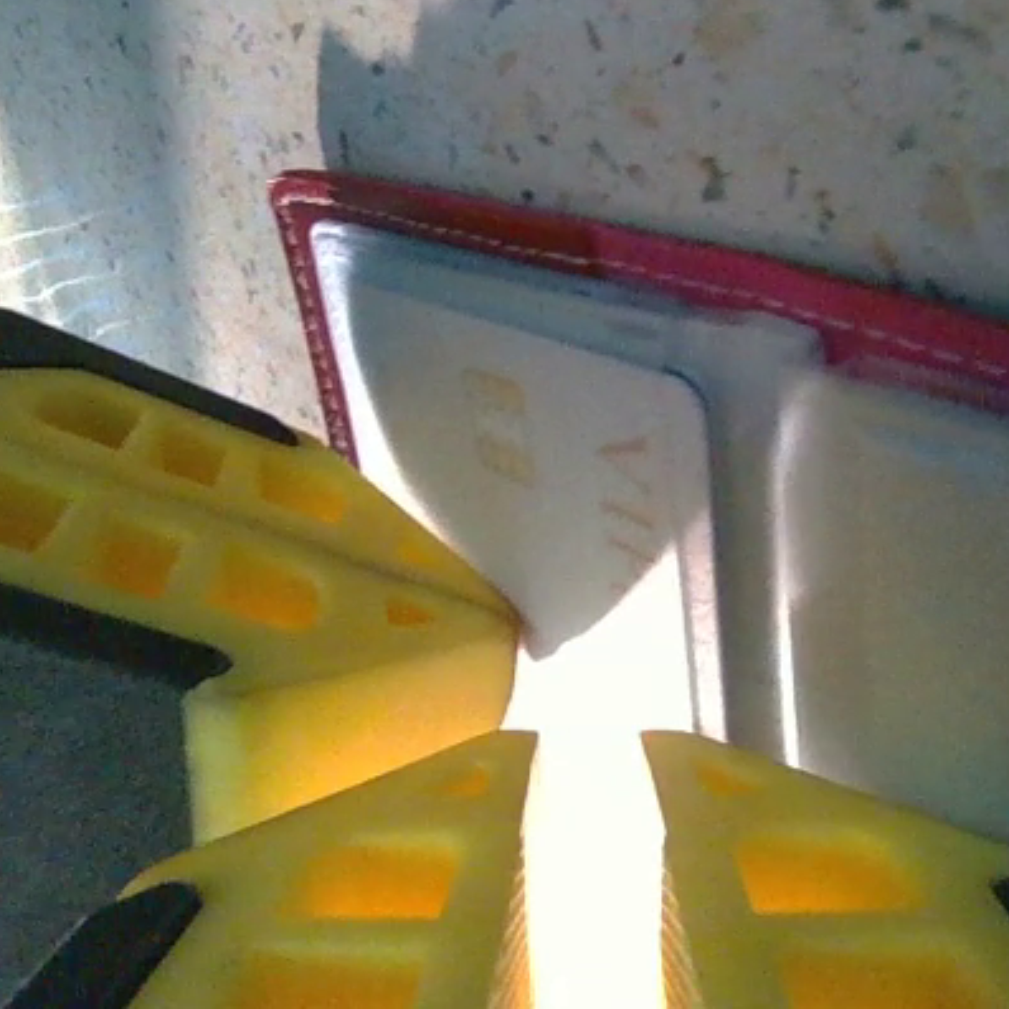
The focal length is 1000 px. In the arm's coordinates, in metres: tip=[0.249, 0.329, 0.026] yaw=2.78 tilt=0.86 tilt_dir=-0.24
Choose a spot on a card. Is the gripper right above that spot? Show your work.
Card: at (520, 465)
Spot straight below the gripper: (651, 733)
Error right in the picture ≈ -0.019 m
Error up in the picture ≈ 0.022 m
Picture right, in the arm's axes = (cos(yaw), sin(yaw)) = (cos(2.78), sin(2.78)) = (-0.935, 0.354)
Picture up, in the arm's axes = (-sin(yaw), cos(yaw)) = (-0.354, -0.935)
Move = error right · picture right + error up · picture up = -0.019 · (-0.935, 0.354) + 0.022 · (-0.354, -0.935) = (0.010, -0.027) m
Target = tip + move = (0.249, 0.329) + (0.010, -0.027) = (0.259, 0.302) m
Distance to move = √(0.010² + (-0.027)²) = 0.029 m
Lined up (within 0.02 m)? 0.029 ≥ 0.02, so no
